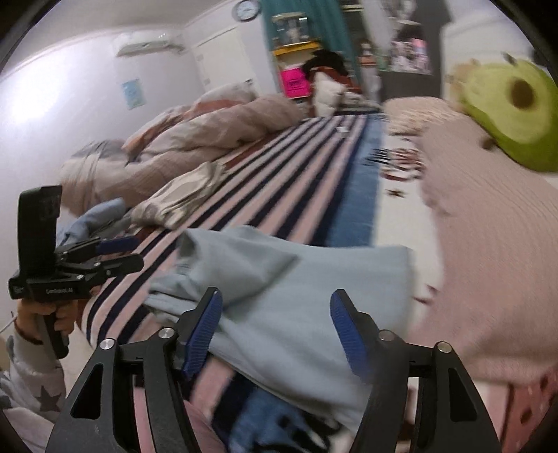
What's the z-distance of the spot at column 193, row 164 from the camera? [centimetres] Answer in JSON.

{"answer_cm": 76.2}

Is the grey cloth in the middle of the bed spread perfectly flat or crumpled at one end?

Crumpled at one end

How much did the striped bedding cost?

The photo can't show its price.

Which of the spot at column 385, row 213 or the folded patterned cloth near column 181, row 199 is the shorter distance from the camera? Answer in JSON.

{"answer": "spot at column 385, row 213"}

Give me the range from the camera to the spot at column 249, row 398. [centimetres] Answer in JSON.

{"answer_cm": 15.9}

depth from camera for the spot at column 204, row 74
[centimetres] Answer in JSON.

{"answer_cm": 269.2}

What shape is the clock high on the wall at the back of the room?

The clock is round.

